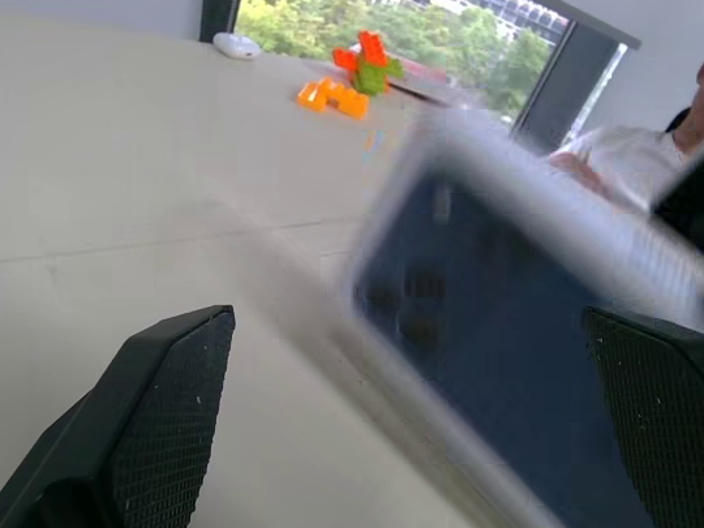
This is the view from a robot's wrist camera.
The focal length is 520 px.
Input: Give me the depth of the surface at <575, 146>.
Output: 1.004 m
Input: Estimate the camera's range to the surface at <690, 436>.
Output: 0.068 m
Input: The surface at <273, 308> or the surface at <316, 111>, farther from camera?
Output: the surface at <316, 111>
